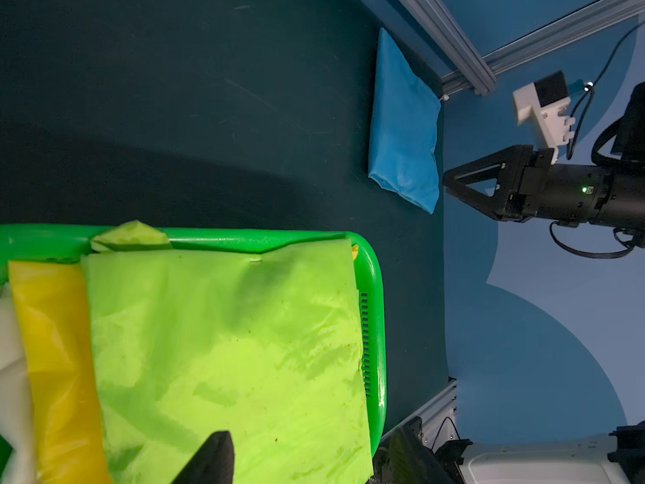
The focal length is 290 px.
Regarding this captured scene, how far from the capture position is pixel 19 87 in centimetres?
20.7

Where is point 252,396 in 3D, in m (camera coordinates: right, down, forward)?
(-0.051, 0.106, 0.205)

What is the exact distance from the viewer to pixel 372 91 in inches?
20.17

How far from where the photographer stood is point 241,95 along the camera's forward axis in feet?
1.09

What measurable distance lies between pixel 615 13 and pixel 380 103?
0.48 m

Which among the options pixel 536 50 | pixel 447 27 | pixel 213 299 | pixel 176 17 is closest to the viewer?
pixel 213 299

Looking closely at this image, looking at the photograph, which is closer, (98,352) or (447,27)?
(98,352)

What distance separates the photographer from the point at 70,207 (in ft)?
0.73

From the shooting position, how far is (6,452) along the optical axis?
6.21 inches

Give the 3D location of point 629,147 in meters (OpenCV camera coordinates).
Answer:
(0.281, -0.080, 0.277)

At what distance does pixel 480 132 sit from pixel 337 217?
517 mm

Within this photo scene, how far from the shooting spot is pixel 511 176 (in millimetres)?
301

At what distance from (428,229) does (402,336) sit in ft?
0.76

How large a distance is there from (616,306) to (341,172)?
59.3cm

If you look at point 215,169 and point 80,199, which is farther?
point 215,169

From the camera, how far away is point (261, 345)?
21.2cm

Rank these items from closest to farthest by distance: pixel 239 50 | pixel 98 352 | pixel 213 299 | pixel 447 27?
pixel 98 352
pixel 213 299
pixel 239 50
pixel 447 27

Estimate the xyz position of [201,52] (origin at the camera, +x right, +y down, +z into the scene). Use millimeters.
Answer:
(-125, -180, 301)

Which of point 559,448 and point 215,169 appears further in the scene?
point 559,448

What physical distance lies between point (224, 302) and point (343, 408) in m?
0.15

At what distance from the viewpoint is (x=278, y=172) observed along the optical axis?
36.6 cm

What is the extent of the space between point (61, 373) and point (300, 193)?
29.2 centimetres

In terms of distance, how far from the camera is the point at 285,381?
8.82 inches
